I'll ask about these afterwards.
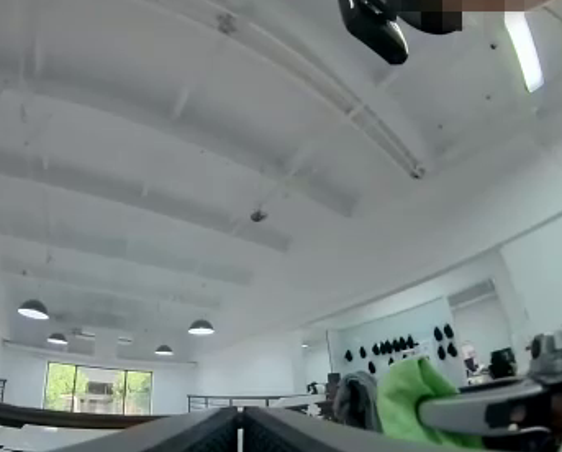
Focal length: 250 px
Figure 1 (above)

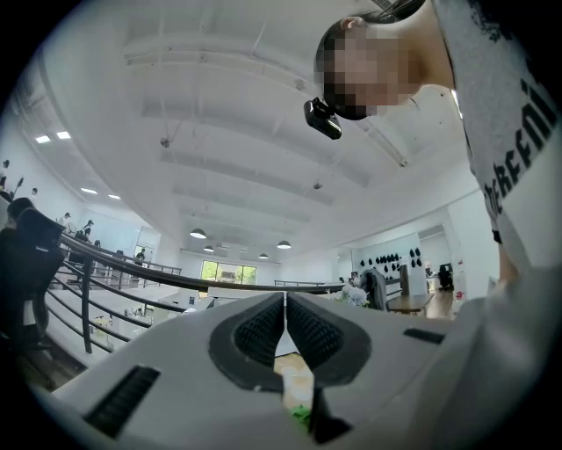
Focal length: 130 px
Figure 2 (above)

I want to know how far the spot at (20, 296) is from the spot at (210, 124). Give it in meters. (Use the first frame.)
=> 5.68 m
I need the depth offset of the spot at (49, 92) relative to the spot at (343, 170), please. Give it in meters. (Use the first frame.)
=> -1.60 m
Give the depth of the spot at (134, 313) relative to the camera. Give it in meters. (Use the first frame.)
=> 5.08 m
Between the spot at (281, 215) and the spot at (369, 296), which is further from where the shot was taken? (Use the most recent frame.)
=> the spot at (281, 215)
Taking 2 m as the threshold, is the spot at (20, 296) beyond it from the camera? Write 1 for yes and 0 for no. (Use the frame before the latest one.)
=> 1
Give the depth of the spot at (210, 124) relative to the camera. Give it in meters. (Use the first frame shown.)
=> 2.63 m
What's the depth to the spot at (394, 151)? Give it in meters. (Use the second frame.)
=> 1.98 m
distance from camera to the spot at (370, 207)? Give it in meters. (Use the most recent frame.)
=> 3.26 m
